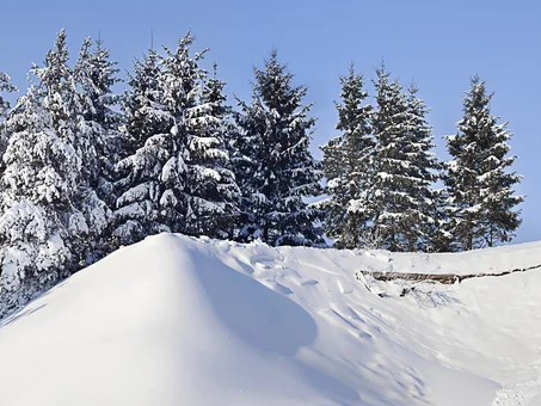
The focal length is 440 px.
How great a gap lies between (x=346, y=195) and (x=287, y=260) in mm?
12648

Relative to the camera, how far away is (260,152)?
20.5 meters

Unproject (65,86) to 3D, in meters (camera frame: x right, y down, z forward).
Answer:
(-7.17, -4.06, 15.14)

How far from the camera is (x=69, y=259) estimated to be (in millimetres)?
12671

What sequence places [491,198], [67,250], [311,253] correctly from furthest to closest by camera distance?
[491,198]
[67,250]
[311,253]

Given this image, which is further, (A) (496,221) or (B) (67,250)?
(A) (496,221)

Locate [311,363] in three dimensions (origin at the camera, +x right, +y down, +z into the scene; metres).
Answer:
(0.62, 2.44, 6.64)

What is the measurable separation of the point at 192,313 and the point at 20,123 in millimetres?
10287

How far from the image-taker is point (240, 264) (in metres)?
9.18

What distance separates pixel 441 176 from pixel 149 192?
55.7 ft

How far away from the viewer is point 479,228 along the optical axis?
22.5 m

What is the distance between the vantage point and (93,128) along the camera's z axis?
16245 millimetres

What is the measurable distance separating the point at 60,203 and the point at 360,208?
12859mm

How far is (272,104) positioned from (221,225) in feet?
23.5

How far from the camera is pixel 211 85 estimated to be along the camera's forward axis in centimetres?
2067

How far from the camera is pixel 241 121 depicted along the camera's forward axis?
2120 centimetres

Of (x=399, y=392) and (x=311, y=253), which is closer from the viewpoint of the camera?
(x=399, y=392)

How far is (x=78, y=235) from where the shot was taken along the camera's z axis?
44.7 feet

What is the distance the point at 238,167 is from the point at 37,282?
1032 cm

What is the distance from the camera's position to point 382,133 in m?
22.3

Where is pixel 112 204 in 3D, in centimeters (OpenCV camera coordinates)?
(-638, 7, 1761)

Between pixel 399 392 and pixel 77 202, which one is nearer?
pixel 399 392

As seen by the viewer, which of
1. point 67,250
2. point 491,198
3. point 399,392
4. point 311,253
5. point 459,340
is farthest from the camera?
point 491,198
